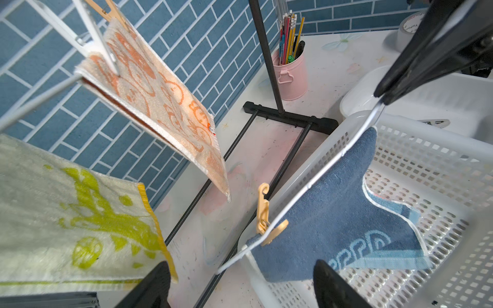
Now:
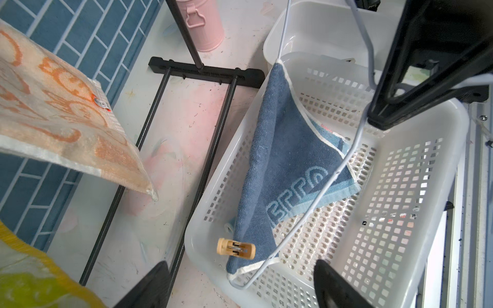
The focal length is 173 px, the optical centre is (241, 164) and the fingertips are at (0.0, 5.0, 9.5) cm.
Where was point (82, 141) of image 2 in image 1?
[203, 152]
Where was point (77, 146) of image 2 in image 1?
[201, 154]
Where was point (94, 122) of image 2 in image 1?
[206, 141]
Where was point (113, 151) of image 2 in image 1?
[214, 161]
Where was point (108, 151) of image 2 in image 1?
[212, 161]
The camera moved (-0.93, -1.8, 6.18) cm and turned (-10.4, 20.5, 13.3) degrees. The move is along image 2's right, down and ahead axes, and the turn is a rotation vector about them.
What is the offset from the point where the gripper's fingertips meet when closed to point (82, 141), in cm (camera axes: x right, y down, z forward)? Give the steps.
In image 1: (203, 152)
Lens distortion: small
Corrected for the turn = (203, 152) rotated by (10.4, -20.5, -13.3) degrees = (121, 134)
Shift in x = 121 - 82 = 39 px
Pixels from centre = 121 - 241 = -120 px
Depth = (focal length * move right - pixels from centre * move ahead) / shift = (173 * (-0.93) - (-120) * 6.18) / 39 = (-160.89 - (-741.6)) / 39 = 580.71 / 39 = 14.9 cm
Right of the camera = (x - centre x) * depth / focal length = (82 - 241) * 14.9 / 173 = -13.7 cm
Down from the camera = (y - centre y) * depth / focal length = (141 - 164) * 14.9 / 173 = -2.0 cm
From the fingertips = (right, down, depth) - fingertips = (-13.7, -2.0, 14.9) - (0.0, 5.0, 9.5) = (-13.7, -7.0, 5.4) cm
Would the fingertips close on that exact spot? no
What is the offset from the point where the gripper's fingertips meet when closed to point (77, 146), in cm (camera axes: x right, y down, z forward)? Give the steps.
In image 1: (201, 154)
Lens distortion: small
Corrected for the turn = (201, 154) rotated by (10.4, -20.5, -13.3) degrees = (119, 137)
Shift in x = 119 - 77 = 42 px
Pixels from centre = 119 - 241 = -122 px
Depth = (focal length * move right - pixels from centre * move ahead) / shift = (173 * (-0.93) - (-122) * 6.18) / 42 = (-160.89 - (-753.96)) / 42 = 593.07 / 42 = 14.1 cm
Right of the camera = (x - centre x) * depth / focal length = (77 - 241) * 14.1 / 173 = -13.4 cm
Down from the camera = (y - centre y) * depth / focal length = (146 - 164) * 14.1 / 173 = -1.5 cm
From the fingertips = (right, down, depth) - fingertips = (-13.4, -1.5, 14.1) - (0.0, 5.0, 9.5) = (-13.4, -6.5, 4.6) cm
Would the fingertips close on that exact spot? no
